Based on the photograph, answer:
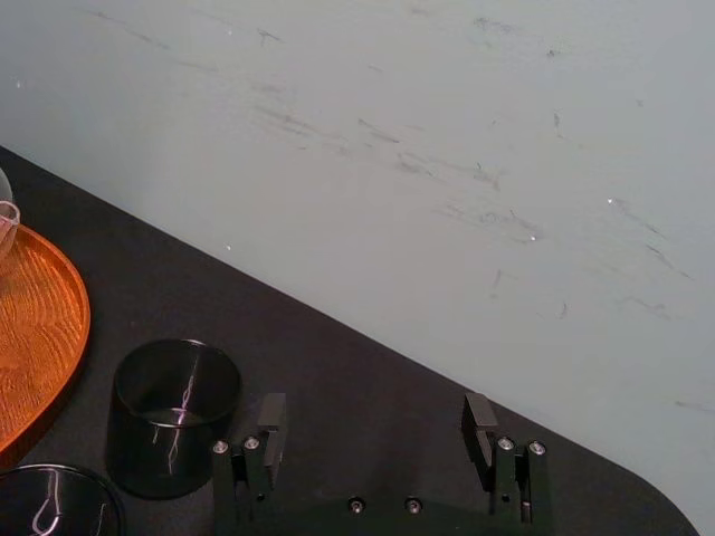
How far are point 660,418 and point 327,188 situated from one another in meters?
0.361

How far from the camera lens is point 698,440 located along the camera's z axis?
38.0 cm

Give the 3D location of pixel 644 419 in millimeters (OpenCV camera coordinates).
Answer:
(254, 129, 389)

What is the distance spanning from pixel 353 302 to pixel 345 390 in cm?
10.2

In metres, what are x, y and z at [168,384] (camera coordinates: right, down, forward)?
(-0.119, 0.068, 0.272)

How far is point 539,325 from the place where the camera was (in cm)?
39.1

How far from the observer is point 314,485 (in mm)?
277

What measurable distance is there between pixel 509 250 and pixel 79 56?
0.463 metres

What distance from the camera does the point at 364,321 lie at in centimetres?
44.5

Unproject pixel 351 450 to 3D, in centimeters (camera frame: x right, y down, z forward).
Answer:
(-0.6, 12.5, 31.2)

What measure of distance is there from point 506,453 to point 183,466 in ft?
0.541

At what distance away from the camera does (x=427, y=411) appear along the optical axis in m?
0.377

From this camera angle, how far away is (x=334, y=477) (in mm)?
288

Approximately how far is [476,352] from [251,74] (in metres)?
0.329

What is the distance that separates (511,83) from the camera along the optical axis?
1.078 feet

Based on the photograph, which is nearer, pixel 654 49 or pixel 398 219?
pixel 654 49

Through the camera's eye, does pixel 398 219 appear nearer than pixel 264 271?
Yes

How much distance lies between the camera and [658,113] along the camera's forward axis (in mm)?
305

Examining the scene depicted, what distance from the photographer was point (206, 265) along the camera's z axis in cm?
45.5

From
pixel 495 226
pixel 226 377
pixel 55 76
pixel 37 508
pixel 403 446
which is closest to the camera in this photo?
pixel 37 508

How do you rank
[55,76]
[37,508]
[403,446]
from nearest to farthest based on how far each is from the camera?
[37,508]
[403,446]
[55,76]

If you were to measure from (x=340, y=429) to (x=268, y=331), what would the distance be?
0.384 feet
